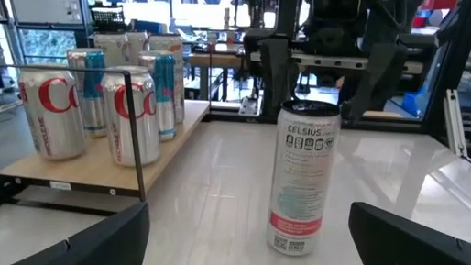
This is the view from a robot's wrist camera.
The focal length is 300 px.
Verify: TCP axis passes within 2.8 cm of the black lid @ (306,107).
no
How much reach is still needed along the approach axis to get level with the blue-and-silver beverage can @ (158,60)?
35.9 cm
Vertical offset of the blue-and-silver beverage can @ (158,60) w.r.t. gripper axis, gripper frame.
up by 5.1 cm
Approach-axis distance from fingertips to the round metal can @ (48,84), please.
27.1 cm
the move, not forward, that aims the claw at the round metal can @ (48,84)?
left by 22.3 cm; up by 2.4 cm
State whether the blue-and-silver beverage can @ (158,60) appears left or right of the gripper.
left
